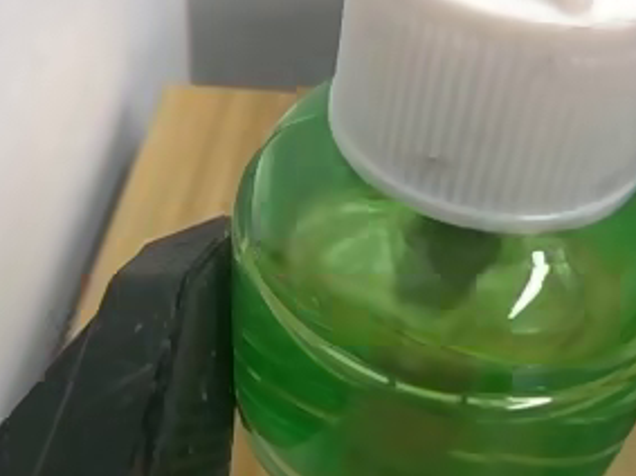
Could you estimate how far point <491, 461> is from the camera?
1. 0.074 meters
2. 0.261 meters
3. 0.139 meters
1.
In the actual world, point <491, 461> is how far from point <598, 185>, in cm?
2.5 centimeters
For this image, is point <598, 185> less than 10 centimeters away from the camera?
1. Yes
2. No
1.
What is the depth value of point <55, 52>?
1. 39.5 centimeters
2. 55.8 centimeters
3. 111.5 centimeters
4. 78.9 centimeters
1.
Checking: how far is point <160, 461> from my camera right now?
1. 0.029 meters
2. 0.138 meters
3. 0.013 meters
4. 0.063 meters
4.
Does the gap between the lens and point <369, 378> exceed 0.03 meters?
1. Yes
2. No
1.
